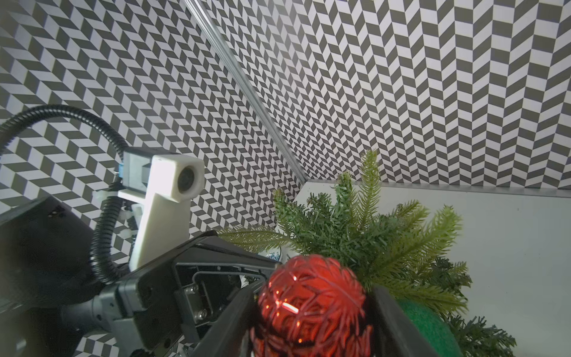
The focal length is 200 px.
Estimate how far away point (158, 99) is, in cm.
55.1
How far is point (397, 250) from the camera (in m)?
0.162
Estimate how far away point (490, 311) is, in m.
0.353
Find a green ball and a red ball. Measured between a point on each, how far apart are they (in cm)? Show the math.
Green ball: at (433, 327), depth ≈ 12.7 cm
Red ball: at (312, 295), depth ≈ 7.2 cm
Offset across the image ≈ 9.5 cm
Depth offset = 12.7 − 7.2 = 5.5 cm
Distance = √(offset across the image² + depth offset²) = √(9.5² + 5.5²) = 11.0 cm
